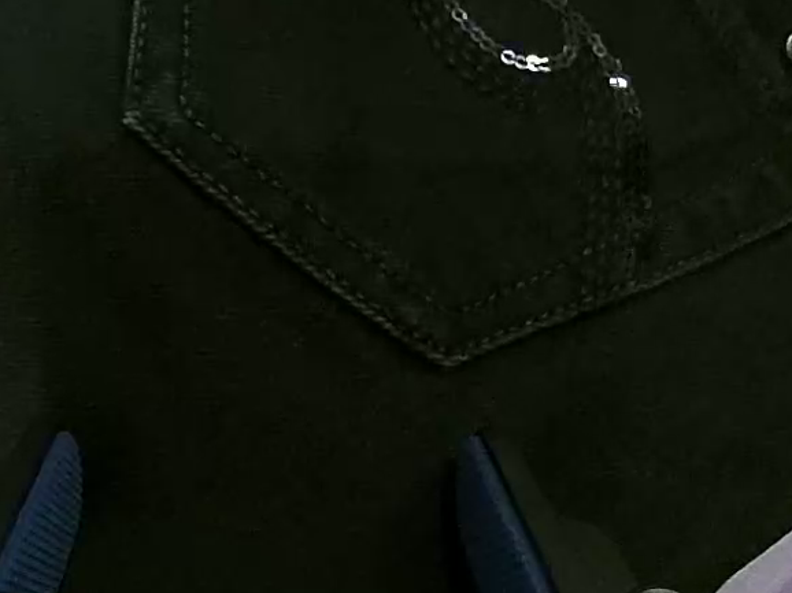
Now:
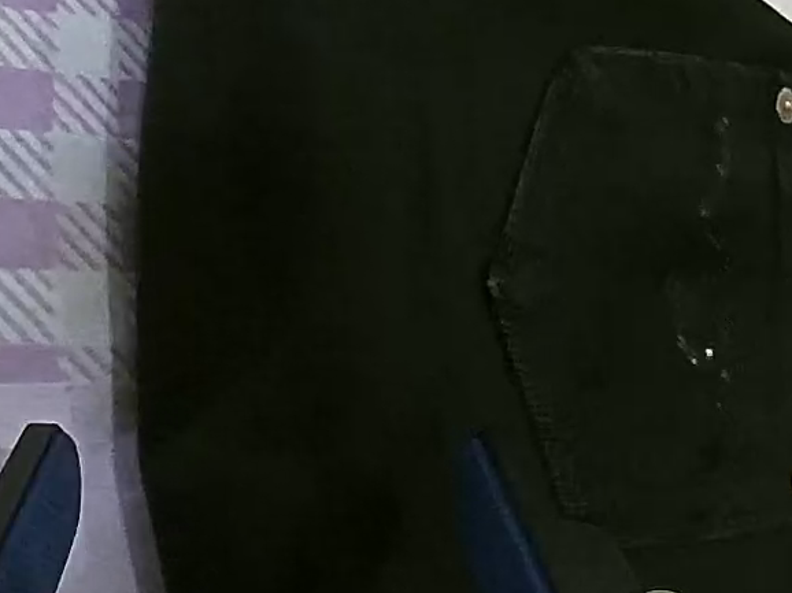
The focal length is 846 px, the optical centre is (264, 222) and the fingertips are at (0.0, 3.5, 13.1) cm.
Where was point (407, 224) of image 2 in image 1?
[6, 111]
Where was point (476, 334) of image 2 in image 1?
[143, 181]
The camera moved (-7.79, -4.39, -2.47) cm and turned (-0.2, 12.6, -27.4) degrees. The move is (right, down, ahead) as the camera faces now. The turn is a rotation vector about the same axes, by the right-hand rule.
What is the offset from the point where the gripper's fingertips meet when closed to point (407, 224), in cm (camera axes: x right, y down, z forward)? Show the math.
Same point in image 1: (6, 111)
Lens distortion: small
Corrected for the turn = (6, 111) rotated by (0.2, -12.6, 27.4) degrees = (-116, -64)
Parallax in x = -116 − 407 = -523 px
Pixels from centre = -116 − 264 = -380 px
Depth = (focal length × move right − pixels from centre × move ahead) ÷ parallax = (846 × (-7.79) − (-380) × (-2.47)) ÷ (-523) = (-6590.34 − 938.6) ÷ (-523) = -7528.94 ÷ (-523) = 14.4 cm
Right of the camera = (x − centre x) × depth ÷ focal length = (407 − 264) × 14.4 ÷ 846 = 2.4 cm
Down from the camera = (y − centre y) × depth ÷ focal length = (224 − 222) × 14.4 ÷ 846 = 0.0 cm
From the fingertips = (right, down, depth) − fingertips = (2.4, 0.0, 14.4) − (0.0, 3.5, 13.1) = (2.4, -3.5, 1.3) cm
Would the fingertips close on that exact spot? no
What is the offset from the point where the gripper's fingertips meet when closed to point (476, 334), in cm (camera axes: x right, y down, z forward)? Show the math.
Same point in image 1: (143, 181)
Lens distortion: small
Corrected for the turn = (143, 181) rotated by (0.2, -12.6, 27.4) degrees = (-13, 77)
Parallax in x = -13 − 476 = -489 px
Pixels from centre = -13 − 264 = -277 px
Depth = (focal length × move right − pixels from centre × move ahead) ÷ parallax = (846 × (-7.79) − (-277) × (-2.47)) ÷ (-489) = (-6590.34 − 684.19) ÷ (-489) = -7274.53 ÷ (-489) = 14.9 cm
Right of the camera = (x − centre x) × depth ÷ focal length = (476 − 264) × 14.9 ÷ 846 = 3.7 cm
Down from the camera = (y − centre y) × depth ÷ focal length = (334 − 222) × 14.9 ÷ 846 = 2.0 cm
From the fingertips = (right, down, depth) − fingertips = (3.7, 2.0, 14.9) − (0.0, 3.5, 13.1) = (3.7, -1.5, 1.8) cm
Would the fingertips close on that exact spot? no
